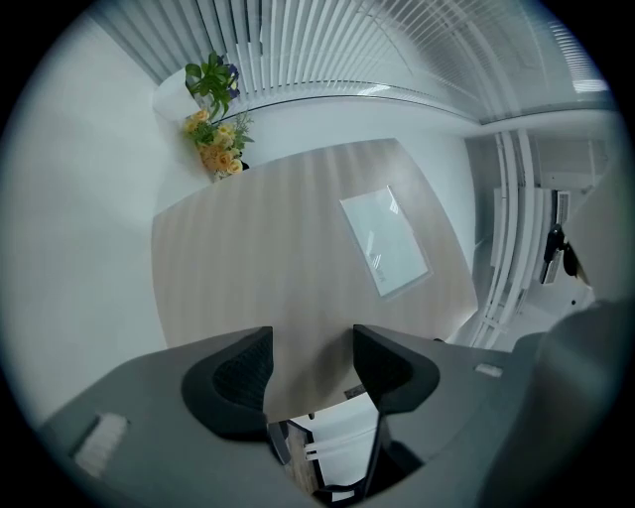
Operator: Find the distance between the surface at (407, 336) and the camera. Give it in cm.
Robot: 6.7 cm
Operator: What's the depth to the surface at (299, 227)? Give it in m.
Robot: 0.111 m
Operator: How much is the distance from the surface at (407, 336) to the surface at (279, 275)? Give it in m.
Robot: 0.090 m
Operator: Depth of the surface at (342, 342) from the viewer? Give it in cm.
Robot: 9.5 cm
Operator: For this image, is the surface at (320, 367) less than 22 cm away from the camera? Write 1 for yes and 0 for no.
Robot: 1
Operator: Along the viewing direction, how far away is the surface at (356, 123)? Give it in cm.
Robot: 56.2 cm
